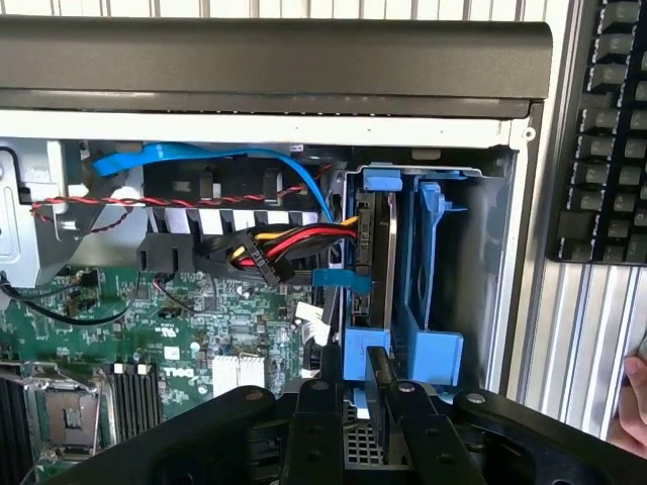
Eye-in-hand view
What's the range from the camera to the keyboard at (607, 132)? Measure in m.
0.281 meters.
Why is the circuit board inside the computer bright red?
It isn't red; it's green.
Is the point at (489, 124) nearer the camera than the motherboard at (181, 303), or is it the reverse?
The point at (489, 124).
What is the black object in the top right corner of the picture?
A keyboard
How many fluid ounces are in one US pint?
16 fluid ounces
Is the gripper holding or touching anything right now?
The black gripper reaches in near the blue plastic drive holders, but it isn't clear whether it is touching or holding anything.
